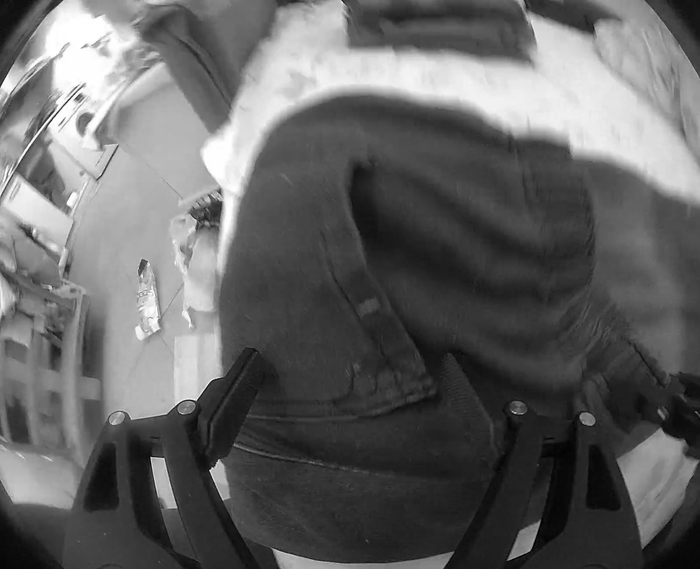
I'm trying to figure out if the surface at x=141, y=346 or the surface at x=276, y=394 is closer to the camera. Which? The surface at x=276, y=394 is nearer.
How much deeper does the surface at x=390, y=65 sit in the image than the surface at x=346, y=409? Looks like 0.190 m.
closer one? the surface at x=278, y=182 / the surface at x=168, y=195 Pretty sure it's the surface at x=278, y=182.
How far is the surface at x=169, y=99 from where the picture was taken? I'd estimate 0.390 m.
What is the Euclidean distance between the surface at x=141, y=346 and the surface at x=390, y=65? Roughly 1.099 m.
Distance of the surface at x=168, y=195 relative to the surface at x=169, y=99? That's roughly 0.758 m.
